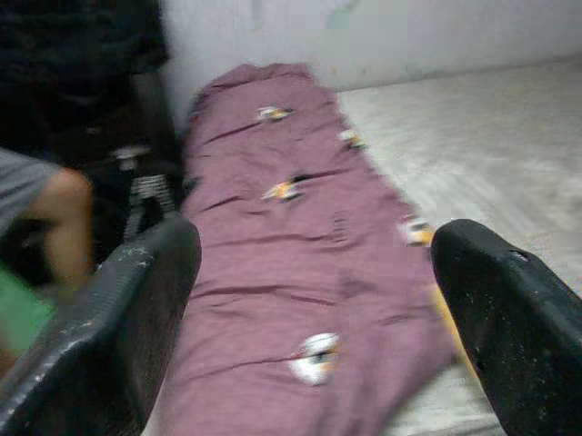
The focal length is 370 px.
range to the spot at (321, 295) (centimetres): 55
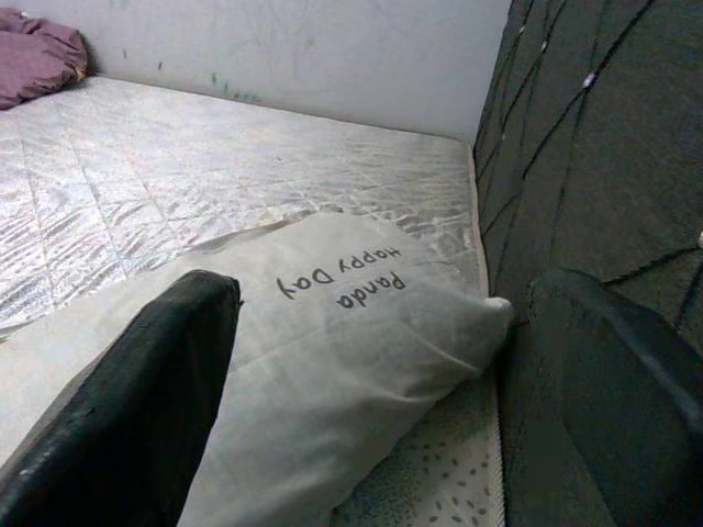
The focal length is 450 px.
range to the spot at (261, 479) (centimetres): 31
